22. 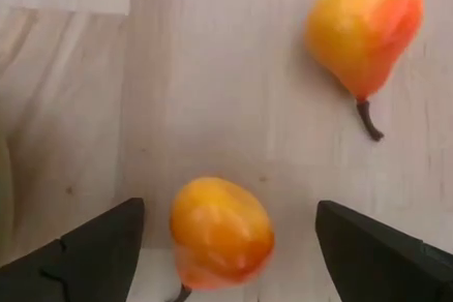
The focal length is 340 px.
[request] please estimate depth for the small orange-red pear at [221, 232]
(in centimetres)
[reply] Maybe 8.6 cm.
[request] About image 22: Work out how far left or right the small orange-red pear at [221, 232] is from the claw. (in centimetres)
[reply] Close to 0.6 cm left.
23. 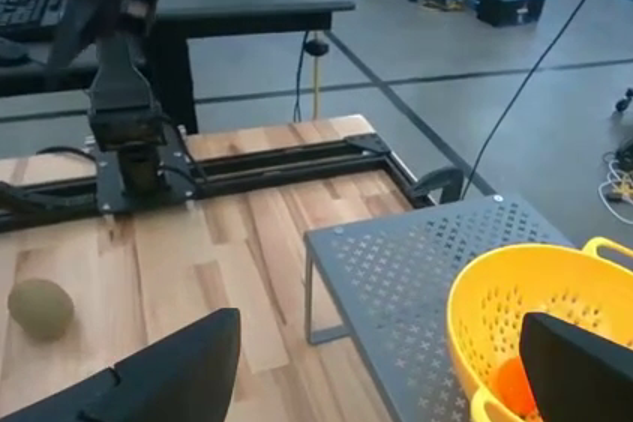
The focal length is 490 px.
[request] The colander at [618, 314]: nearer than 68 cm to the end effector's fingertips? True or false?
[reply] true
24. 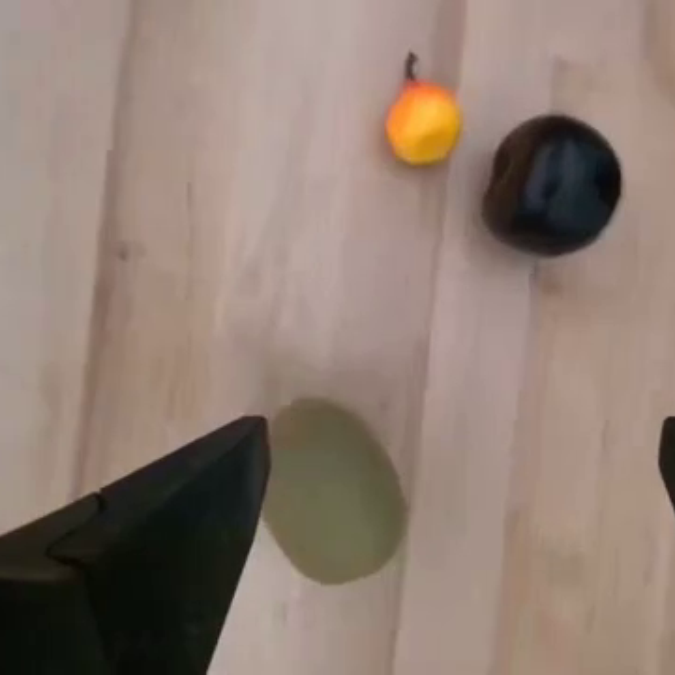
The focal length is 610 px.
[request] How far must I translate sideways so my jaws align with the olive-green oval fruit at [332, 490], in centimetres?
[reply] About 4.0 cm left.
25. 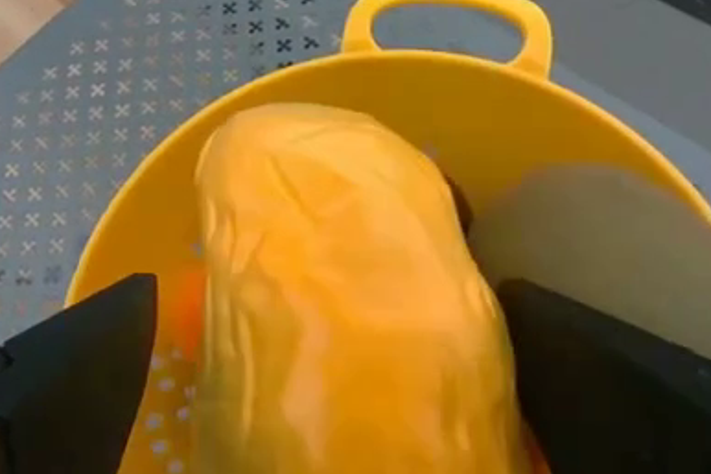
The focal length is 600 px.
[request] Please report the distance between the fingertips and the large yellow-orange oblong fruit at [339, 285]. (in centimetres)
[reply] Approximately 1.9 cm.
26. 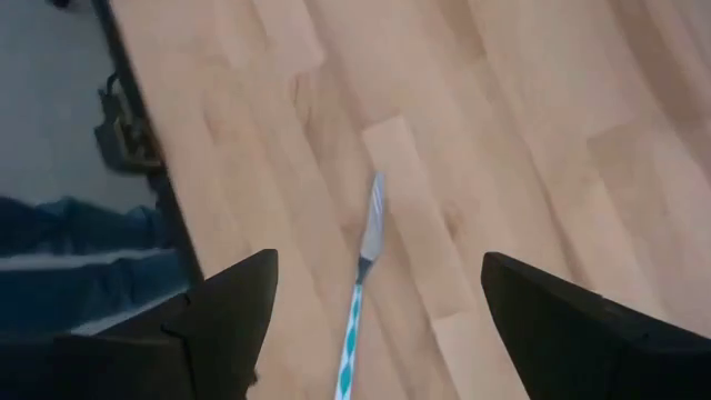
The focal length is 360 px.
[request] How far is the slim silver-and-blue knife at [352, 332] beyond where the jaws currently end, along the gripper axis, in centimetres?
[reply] 17.3 cm along the approach axis.
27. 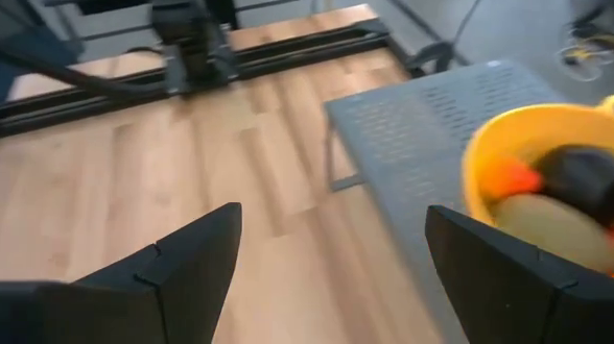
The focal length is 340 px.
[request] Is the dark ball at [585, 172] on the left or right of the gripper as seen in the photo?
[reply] Confirmed: right.
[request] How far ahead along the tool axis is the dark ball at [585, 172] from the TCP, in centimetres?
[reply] The dark ball at [585, 172] is 9.8 cm ahead.
